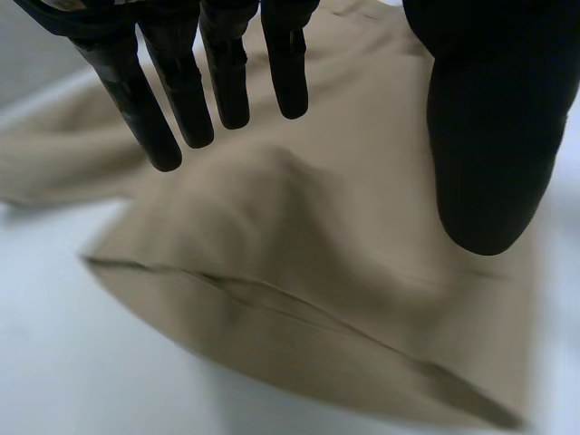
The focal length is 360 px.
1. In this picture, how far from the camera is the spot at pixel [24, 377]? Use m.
~0.347 meters
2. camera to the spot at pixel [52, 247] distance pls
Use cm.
~43.0 centimeters
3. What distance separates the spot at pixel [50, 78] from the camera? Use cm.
~65.3 centimeters
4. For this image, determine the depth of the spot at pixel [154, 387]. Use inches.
~13.3 inches
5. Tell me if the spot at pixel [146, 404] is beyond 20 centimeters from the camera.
Yep
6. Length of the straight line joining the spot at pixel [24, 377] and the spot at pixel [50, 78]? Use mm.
~549 millimeters
